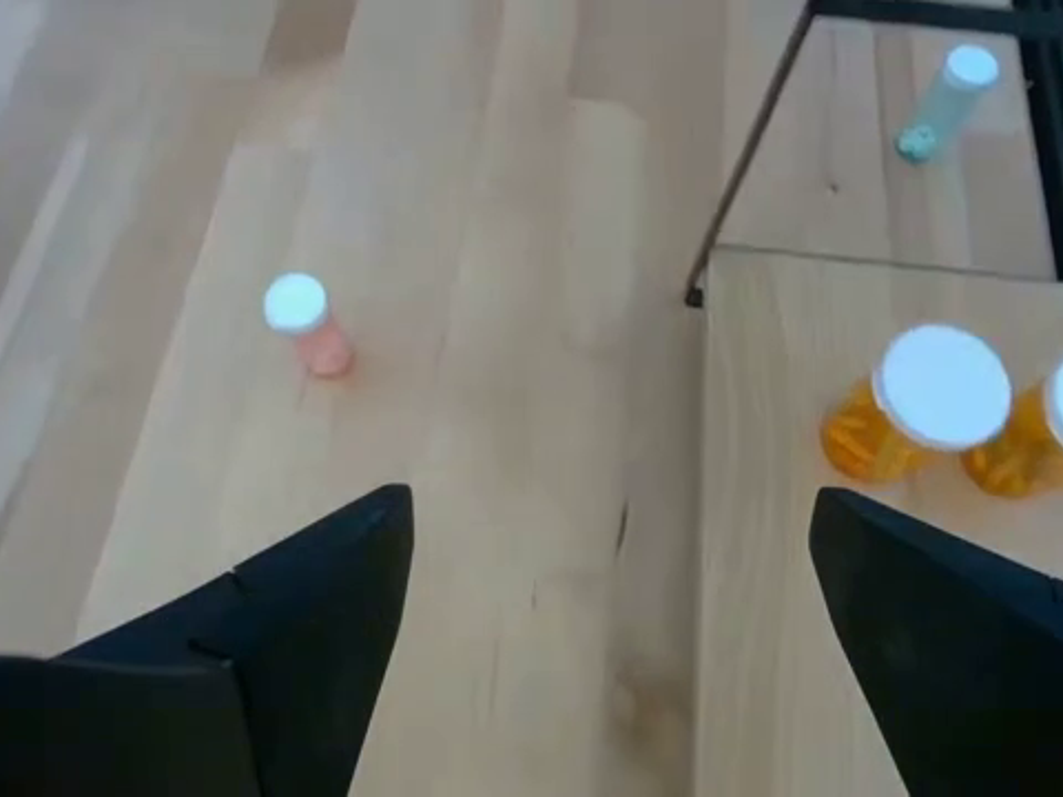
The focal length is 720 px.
Could you tell me the width of the white bottle cap at (942,384)? Reply in plain English.
Answer: 4.5 centimetres, roughly.
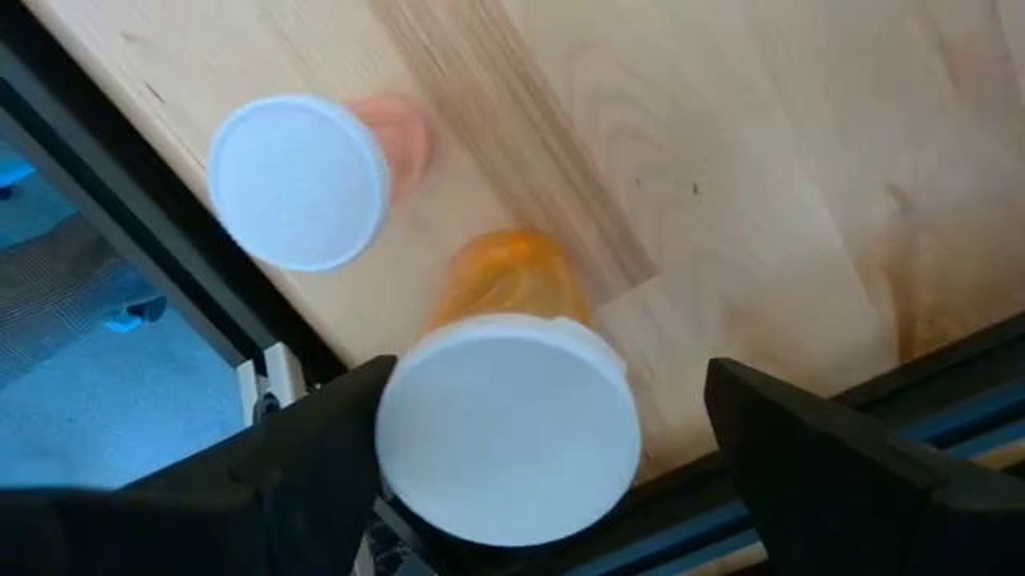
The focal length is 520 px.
Could you tell me the width of the white cap at (297,167)? Reply in plain English.
Answer: 2.6 centimetres, roughly.
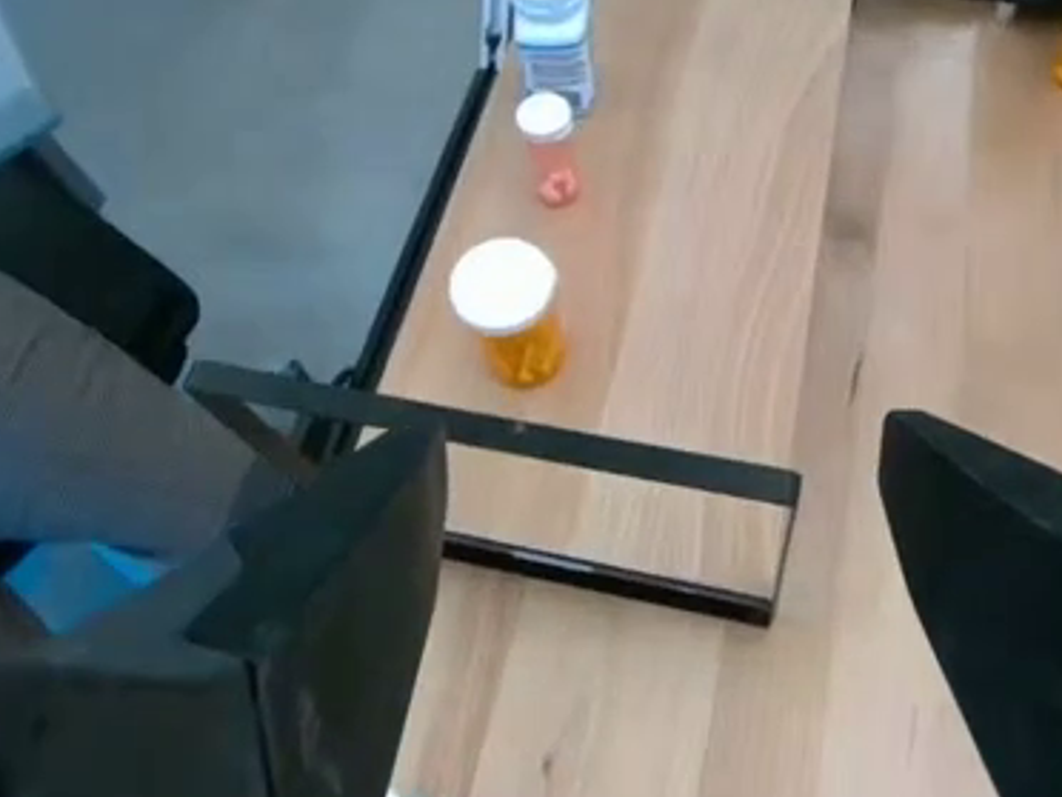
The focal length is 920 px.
Could you tell me the width of the orange medicine bottle at (501,284)? Reply in plain English.
Answer: 3.8 centimetres, roughly.
